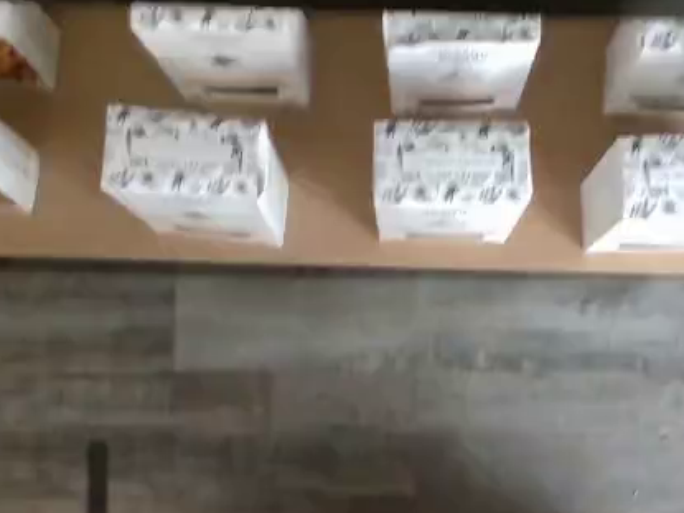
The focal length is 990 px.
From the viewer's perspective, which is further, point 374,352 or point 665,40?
point 374,352

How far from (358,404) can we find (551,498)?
8.51 inches

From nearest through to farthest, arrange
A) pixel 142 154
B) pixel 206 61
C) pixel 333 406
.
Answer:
pixel 142 154
pixel 206 61
pixel 333 406

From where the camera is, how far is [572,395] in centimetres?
98.7

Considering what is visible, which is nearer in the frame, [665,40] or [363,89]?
[665,40]

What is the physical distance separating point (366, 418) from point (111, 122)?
1.277ft

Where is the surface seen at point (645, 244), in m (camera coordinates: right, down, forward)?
(0.274, -0.011, 0.886)

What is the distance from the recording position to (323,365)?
3.319ft

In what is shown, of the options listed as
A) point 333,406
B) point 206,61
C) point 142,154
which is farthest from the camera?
point 333,406

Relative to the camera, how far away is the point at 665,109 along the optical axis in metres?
0.954

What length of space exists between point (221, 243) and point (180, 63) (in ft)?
0.556

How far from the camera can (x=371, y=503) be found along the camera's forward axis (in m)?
0.984

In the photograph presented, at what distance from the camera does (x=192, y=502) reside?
0.997 meters

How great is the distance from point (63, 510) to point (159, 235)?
296 mm

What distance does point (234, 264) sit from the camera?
1.039 metres

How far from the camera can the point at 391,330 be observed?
101.3 centimetres

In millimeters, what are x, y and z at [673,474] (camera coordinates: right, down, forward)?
(332, 217, 967)

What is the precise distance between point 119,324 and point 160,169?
297 millimetres

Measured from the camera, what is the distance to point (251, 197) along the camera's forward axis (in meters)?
0.778

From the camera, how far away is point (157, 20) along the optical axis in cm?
83.4

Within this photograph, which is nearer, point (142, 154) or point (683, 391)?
point (142, 154)

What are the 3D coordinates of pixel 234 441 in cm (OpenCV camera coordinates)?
(-10.9, 18.7, 100.4)

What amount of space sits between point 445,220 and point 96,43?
16.15 inches
